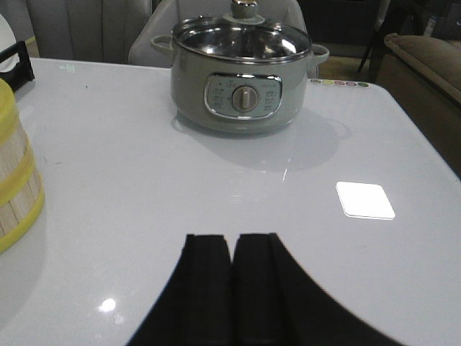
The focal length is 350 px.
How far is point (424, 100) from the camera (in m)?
1.285
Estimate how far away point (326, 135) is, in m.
0.635
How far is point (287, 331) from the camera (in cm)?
7.9
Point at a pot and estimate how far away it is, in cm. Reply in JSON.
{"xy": [240, 64], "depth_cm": 51.8}
